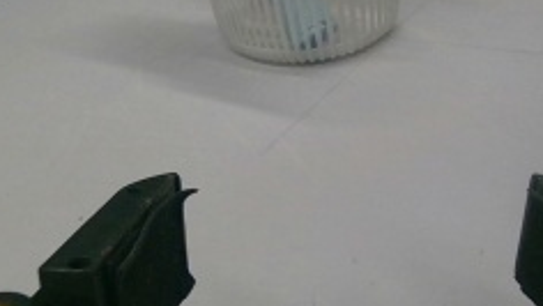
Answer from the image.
Prompt: So is point (422,268) further from the camera than 39 cm, would you say? Return a boolean.
Response: False

Prompt: Pick the nearer of point (125,95) and point (104,14).
Response: point (125,95)

Prompt: From the camera, how far is point (120,153) (cm)? Number only.
Response: 27.4

Prompt: Camera distance of point (300,88) (cm)? Number only.
Response: 29.2

Prompt: Guess how far point (373,70) is from the lens. (Unit: cm) Number only.
Response: 29.4

Prompt: distance point (300,88) and point (120,153)
(Unit: cm) Number only.
Response: 10.5

Prompt: I'd like the distance from the camera to point (199,102). (Unit: cm) Number only.
Response: 30.3

